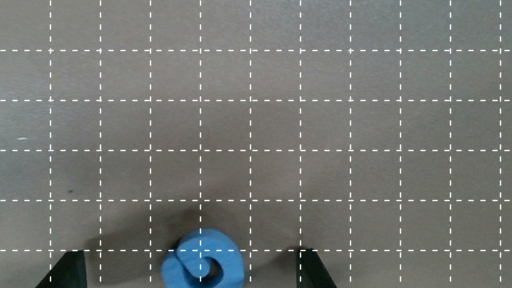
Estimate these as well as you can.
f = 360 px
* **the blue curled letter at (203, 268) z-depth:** 145 millimetres.
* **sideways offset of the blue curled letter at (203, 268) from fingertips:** Right by 6 millimetres.
